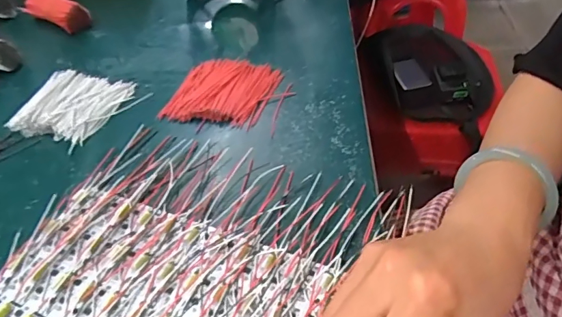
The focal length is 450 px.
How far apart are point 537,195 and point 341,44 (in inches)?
11.70

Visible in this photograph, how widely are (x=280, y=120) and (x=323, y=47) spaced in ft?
0.420

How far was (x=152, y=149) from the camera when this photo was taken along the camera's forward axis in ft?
1.402

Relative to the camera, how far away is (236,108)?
0.454m

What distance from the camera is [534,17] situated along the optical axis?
80.72 inches

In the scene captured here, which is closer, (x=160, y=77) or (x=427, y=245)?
(x=427, y=245)

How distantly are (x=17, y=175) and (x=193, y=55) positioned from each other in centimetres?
22.5

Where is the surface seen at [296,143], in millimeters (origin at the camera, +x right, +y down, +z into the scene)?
(15, -14, 419)

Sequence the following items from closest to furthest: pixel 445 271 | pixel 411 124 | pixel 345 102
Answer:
1. pixel 445 271
2. pixel 345 102
3. pixel 411 124

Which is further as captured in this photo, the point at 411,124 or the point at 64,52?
the point at 411,124

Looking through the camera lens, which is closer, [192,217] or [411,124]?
[192,217]

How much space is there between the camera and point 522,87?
0.367 meters

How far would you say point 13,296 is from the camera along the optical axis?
33.1cm

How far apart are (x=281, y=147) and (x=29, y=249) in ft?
0.717

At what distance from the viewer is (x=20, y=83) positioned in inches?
20.51

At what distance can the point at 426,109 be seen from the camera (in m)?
0.772

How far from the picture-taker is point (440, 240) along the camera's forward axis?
0.248m

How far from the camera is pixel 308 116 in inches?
17.54

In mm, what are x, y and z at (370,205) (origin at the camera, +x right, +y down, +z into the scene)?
(72, 38, 357)

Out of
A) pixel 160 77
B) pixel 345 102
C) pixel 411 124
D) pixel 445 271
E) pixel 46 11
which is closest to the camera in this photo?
pixel 445 271

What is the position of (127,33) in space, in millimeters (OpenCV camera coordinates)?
(-189, -154, 573)

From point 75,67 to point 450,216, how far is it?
1.465 ft

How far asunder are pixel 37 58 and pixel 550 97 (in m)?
0.536
